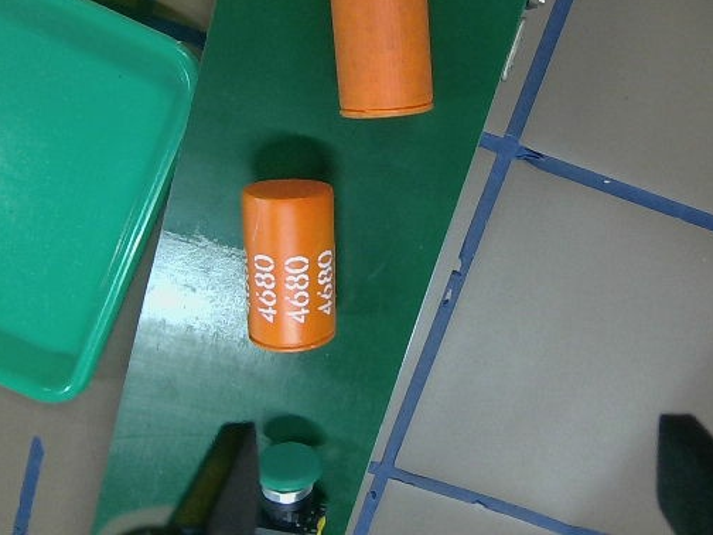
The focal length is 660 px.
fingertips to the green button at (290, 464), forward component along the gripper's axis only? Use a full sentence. Only counting the approach direction, the green button at (290, 464) is forward of the fingertip plane by 197 millimetres.
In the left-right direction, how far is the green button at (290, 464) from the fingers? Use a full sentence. To be in line with the green button at (290, 464), the fingertips should slide 76 millimetres left.
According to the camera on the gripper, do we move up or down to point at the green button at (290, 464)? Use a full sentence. Judging by the wrist camera, the tool tip reaches alignment with the green button at (290, 464) by moving down.
